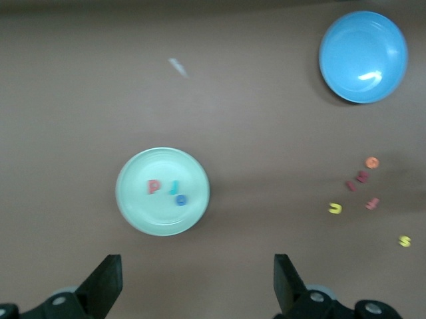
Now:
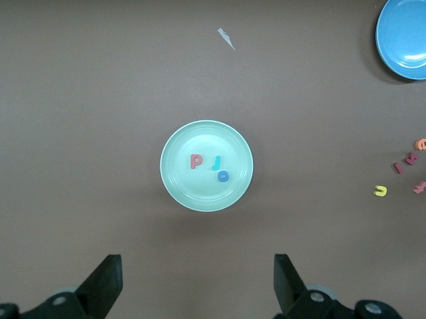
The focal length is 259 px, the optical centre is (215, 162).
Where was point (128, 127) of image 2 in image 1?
[86, 155]
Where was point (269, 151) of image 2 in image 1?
[225, 174]
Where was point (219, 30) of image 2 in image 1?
[172, 60]
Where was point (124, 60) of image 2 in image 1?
[79, 91]
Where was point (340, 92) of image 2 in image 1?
[291, 116]
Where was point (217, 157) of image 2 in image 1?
[175, 182]
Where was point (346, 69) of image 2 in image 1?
[296, 94]
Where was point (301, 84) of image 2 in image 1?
[253, 109]
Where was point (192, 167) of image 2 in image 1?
[150, 192]
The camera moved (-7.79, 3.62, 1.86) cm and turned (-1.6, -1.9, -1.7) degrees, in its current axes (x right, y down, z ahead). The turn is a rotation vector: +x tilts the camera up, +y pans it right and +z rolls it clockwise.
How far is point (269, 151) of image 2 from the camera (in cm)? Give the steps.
Match in image 1: (225, 174)
Lens distortion: small
Without the rotation = (225, 174) rotated by (1.6, 1.9, 1.7) degrees = (233, 167)
Disparity in x = 233 - 269 = -36 px
Pixels from centre = 233 - 215 = 18 px
Depth = (focal length * move right - pixels from centre * move ahead) / disparity = (259 * (-7.79) - 18 * 1.86) / (-36) = (-2017.61 - 33.48) / (-36) = -2051.09 / (-36) = 57.0 cm
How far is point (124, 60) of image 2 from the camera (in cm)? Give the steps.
Match in image 1: (79, 91)
Lens distortion: small
Without the rotation = (79, 91) rotated by (1.6, 1.9, 1.7) degrees = (91, 81)
Disparity in x = 91 - 124 = -33 px
Pixels from centre = 91 - 215 = -124 px
Depth = (focal length * move right - pixels from centre * move ahead) / disparity = (259 * (-7.79) - (-124) * 1.86) / (-33) = (-2017.61 - (-230.64)) / (-33) = -1786.97 / (-33) = 54.2 cm
